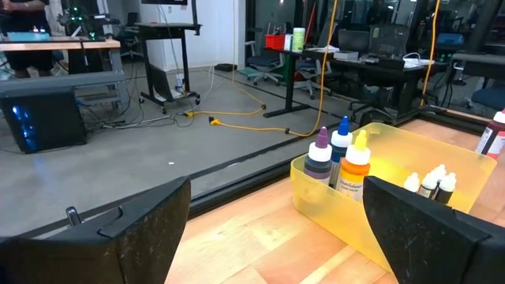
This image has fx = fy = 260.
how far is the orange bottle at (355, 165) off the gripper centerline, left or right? right 10.9cm
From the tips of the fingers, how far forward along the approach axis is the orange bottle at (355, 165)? 18.0cm
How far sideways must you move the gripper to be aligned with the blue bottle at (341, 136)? right 10.6cm
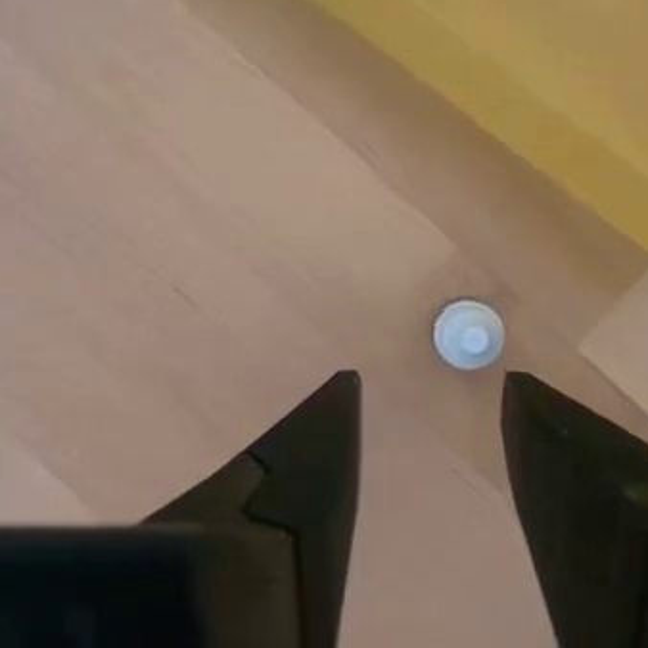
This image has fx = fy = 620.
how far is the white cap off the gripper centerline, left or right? right 1.4cm
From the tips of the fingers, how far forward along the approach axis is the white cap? 7.1cm
